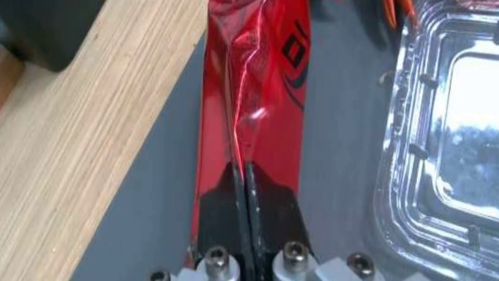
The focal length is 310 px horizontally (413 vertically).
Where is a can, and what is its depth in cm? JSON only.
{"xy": [258, 26], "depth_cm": 16.3}
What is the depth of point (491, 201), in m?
0.141
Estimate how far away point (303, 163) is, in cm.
18.4
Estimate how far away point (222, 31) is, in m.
0.174
